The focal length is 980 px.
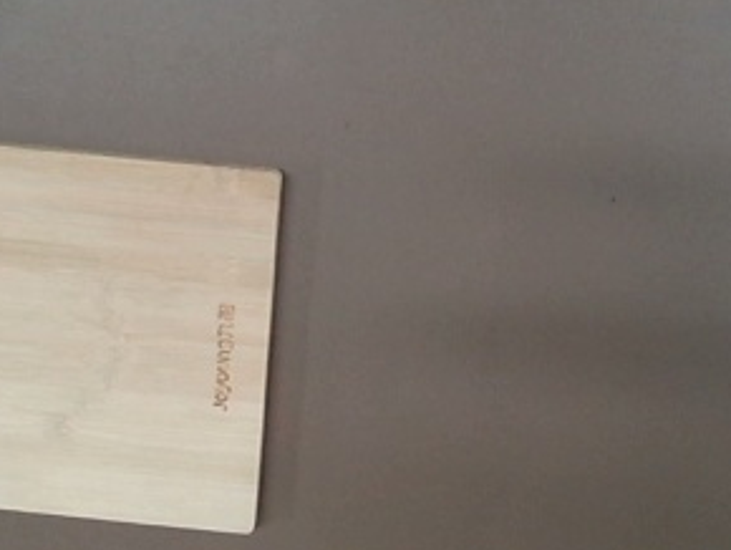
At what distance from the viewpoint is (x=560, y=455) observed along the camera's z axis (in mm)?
637

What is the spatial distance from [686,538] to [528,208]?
25.0 centimetres

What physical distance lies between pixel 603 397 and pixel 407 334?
0.133m

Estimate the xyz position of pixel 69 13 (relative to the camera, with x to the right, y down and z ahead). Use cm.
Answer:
(-17.4, -15.4, 57.1)

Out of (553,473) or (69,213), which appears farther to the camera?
(553,473)

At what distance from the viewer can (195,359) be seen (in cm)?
61.0

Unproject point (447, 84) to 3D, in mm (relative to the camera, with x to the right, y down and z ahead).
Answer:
(48, -113, 581)

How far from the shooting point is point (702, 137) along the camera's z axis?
0.588 meters

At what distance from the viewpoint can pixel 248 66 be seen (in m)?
0.578

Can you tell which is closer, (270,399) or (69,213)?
(69,213)

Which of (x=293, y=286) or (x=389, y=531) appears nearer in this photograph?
(x=293, y=286)

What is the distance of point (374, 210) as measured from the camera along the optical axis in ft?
1.965

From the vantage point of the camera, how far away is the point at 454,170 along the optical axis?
59.3cm

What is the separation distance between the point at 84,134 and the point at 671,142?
35.4cm

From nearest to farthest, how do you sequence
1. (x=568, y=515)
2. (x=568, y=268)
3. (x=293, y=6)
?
(x=293, y=6) < (x=568, y=268) < (x=568, y=515)

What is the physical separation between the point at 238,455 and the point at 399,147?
0.221 m

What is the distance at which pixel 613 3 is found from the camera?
0.569 metres

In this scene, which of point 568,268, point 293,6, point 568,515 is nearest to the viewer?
point 293,6

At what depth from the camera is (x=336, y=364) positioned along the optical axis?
0.623 metres

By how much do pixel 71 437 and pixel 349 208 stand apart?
0.760 ft

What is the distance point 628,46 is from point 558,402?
0.224m

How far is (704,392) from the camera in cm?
62.7

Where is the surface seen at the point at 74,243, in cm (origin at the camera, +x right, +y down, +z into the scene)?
(-17.7, -1.9, 59.1)
